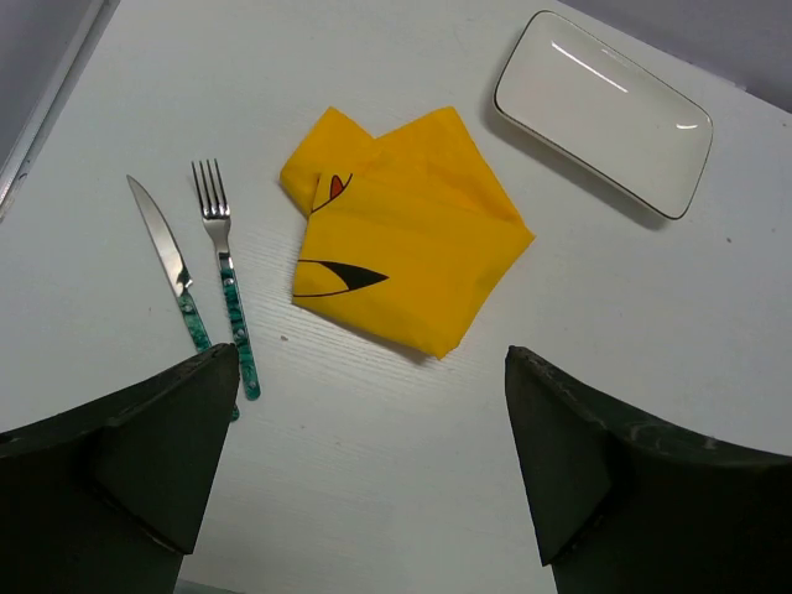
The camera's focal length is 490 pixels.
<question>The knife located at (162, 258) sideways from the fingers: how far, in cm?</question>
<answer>19.1 cm to the left or so.</answer>
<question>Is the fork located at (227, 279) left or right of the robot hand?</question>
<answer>For the fork located at (227, 279), it's left.</answer>
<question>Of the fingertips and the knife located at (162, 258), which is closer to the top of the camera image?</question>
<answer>The knife located at (162, 258) is nearer the top of the camera image than the fingertips.</answer>
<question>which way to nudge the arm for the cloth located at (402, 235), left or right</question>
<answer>Hmm, right.</answer>
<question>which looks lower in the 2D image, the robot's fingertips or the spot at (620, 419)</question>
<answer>In the 2D image, the spot at (620, 419) appears lower than the robot's fingertips.</answer>
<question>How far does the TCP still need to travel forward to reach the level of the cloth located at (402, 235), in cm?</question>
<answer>That'd be 24.3 cm.</answer>
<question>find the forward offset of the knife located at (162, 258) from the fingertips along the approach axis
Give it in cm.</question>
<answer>Approx. 21.3 cm.</answer>
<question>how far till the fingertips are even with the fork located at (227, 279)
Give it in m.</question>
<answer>Approx. 0.201 m.</answer>
